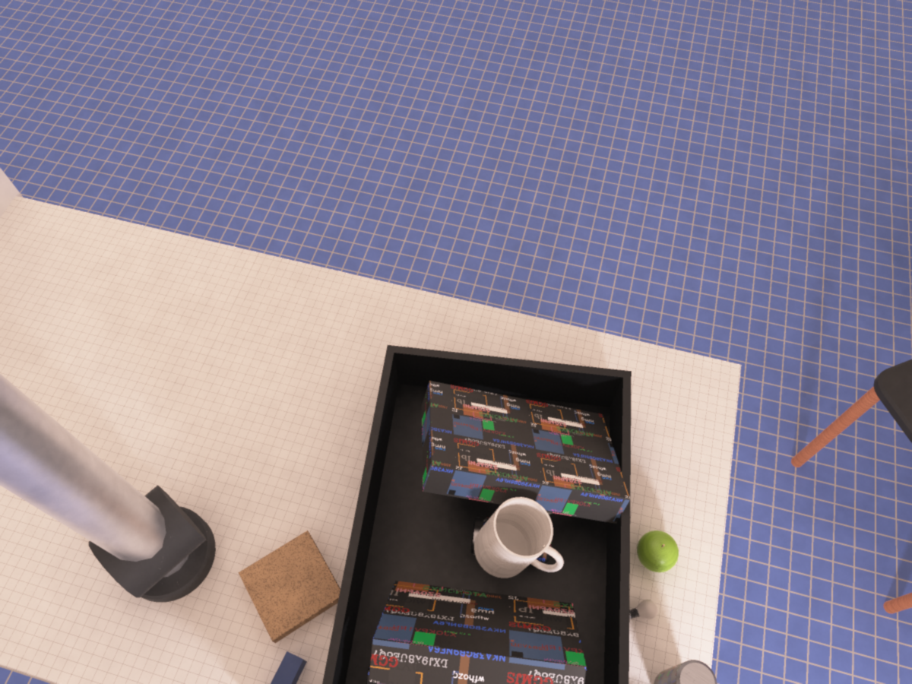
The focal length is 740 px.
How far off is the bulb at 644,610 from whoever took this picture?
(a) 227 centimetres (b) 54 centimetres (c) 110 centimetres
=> (c) 110 centimetres
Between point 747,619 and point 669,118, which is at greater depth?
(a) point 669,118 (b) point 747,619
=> (a) point 669,118
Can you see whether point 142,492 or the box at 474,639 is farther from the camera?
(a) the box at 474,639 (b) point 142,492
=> (b) point 142,492
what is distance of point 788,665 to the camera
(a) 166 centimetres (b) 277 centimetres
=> (a) 166 centimetres
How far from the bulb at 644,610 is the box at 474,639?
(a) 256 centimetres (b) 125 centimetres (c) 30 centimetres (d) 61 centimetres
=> (c) 30 centimetres
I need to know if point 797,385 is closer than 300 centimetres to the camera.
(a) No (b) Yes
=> (b) Yes
